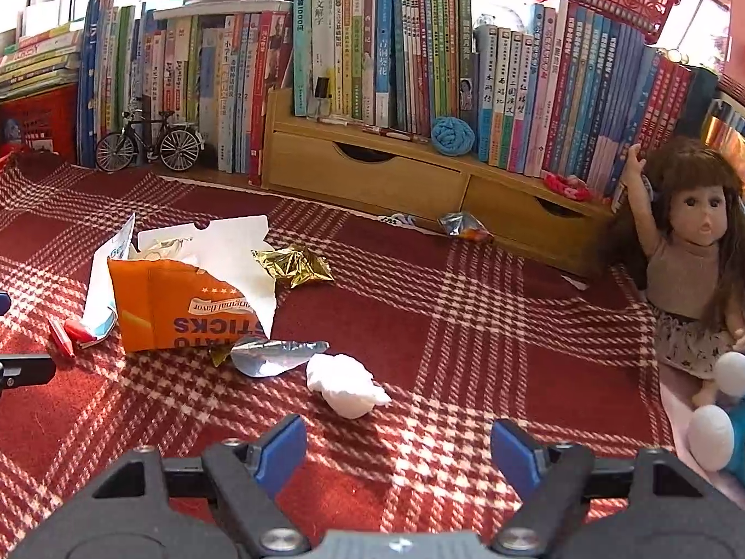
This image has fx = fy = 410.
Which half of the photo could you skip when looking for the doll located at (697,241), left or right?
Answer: Left.
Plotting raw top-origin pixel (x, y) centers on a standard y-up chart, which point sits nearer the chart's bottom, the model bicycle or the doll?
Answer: The model bicycle.
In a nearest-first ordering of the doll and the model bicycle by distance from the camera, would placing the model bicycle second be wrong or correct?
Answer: Correct.
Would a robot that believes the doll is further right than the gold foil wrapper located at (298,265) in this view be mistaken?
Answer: No.
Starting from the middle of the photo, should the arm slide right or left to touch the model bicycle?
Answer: Left.
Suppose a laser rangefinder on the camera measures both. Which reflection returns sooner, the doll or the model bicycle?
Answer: The doll.
